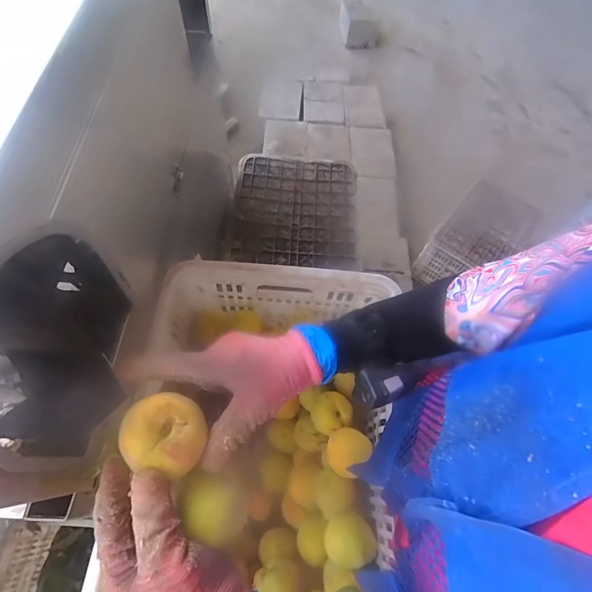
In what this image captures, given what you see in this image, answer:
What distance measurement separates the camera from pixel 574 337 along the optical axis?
211 mm

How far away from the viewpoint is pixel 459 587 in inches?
8.29

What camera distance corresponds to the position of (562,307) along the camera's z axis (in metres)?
0.235

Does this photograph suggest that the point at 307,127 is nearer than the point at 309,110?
Yes

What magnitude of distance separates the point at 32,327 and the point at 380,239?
1.764 meters

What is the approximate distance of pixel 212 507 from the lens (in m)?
0.274

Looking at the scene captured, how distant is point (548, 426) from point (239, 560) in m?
0.525

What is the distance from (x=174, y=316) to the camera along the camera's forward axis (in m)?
0.531

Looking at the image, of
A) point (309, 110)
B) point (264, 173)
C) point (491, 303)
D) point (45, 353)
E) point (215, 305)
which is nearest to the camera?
point (491, 303)

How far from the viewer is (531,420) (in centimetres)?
20.5

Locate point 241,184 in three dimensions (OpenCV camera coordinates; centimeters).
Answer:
(-15.3, -31.2, 99.8)

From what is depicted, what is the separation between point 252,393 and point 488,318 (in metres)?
0.209

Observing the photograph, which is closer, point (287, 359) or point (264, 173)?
point (287, 359)

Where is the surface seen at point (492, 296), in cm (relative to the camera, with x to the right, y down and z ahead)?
(16.5, 0.1, 29.9)

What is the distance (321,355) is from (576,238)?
8.50 inches

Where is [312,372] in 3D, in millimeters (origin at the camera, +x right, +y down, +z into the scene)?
(15, 68, 318)

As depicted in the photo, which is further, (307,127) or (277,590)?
(307,127)

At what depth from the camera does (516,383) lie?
9.10 inches

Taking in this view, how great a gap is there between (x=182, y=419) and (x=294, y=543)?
0.421 meters

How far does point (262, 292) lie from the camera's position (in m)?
0.602

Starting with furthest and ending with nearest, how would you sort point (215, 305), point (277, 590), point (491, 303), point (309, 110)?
1. point (309, 110)
2. point (215, 305)
3. point (277, 590)
4. point (491, 303)

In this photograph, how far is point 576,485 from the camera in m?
0.163

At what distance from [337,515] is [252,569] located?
6.80 inches
